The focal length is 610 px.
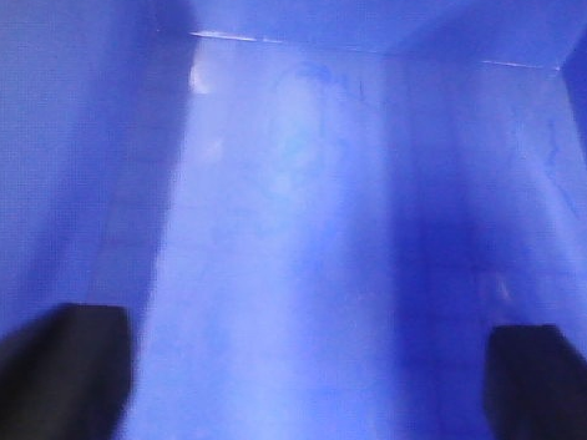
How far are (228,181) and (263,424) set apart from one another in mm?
148

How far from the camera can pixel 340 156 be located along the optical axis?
399mm

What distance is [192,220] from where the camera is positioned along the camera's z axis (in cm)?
36.5

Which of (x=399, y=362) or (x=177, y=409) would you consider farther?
(x=399, y=362)

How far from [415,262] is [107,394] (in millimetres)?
274

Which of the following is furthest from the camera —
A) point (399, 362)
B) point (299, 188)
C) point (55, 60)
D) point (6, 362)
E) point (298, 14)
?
point (298, 14)

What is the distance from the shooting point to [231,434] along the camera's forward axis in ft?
0.986

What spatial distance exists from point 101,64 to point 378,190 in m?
0.178

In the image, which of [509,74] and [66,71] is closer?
[66,71]

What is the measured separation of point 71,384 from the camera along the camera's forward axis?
0.095 m

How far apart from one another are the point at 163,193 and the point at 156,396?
0.403ft

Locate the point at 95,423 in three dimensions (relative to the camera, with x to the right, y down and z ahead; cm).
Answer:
(-3.2, 3.3, 10.1)

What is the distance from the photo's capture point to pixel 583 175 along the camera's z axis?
0.405 meters

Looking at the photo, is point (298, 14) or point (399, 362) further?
point (298, 14)

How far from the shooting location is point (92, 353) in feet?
0.334

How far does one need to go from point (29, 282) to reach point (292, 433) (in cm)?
14.1

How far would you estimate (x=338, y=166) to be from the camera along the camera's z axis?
39.5 cm

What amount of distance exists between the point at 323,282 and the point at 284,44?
0.193 metres

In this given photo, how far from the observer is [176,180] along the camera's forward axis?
379 millimetres

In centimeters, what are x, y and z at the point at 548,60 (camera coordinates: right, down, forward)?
(18.6, -11.6, 44.9)

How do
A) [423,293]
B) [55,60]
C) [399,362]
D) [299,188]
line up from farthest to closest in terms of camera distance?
[299,188] > [423,293] > [399,362] > [55,60]

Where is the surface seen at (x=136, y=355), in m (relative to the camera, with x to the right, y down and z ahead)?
(-0.080, 0.069, 0.318)

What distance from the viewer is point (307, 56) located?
0.445m
